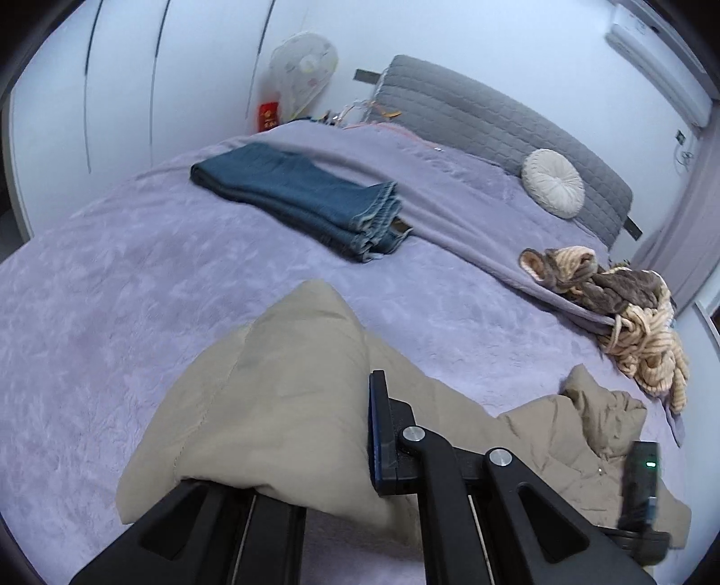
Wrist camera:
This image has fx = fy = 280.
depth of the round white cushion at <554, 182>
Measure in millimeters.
The camera is 1004 mm from the round white cushion at <554, 182>.

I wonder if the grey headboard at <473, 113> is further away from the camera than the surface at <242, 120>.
Nope

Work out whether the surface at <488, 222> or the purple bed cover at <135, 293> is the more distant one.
The surface at <488, 222> is farther.

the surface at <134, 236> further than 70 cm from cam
Nope

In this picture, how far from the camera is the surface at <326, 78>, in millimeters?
Its depth is about 1312 mm.

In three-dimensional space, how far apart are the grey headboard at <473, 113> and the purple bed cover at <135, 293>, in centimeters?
Best guess: 157.2 cm.

